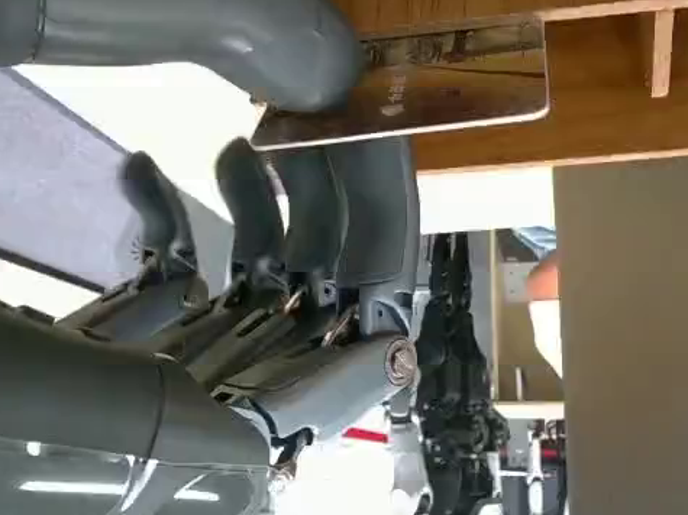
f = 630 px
From the lens, pixel x=403, y=444 is about 1.83 m away.
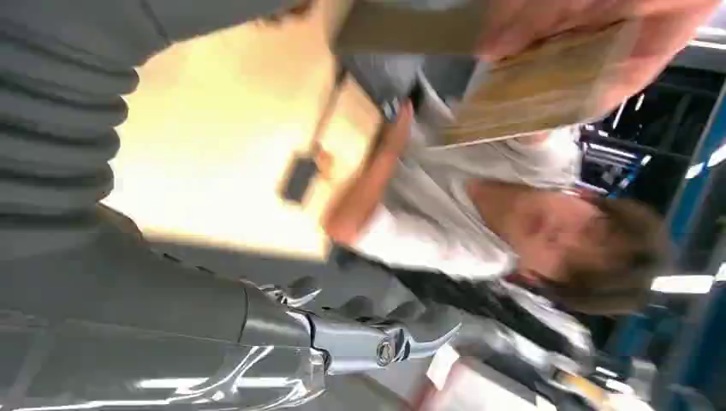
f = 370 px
From the lens, pixel x=152, y=98 is about 0.35 m away.
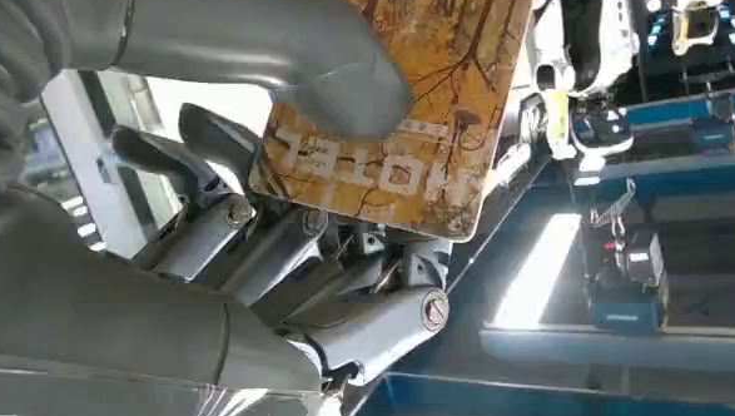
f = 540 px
From the lens, pixel x=564, y=83 is about 1.77 m away.
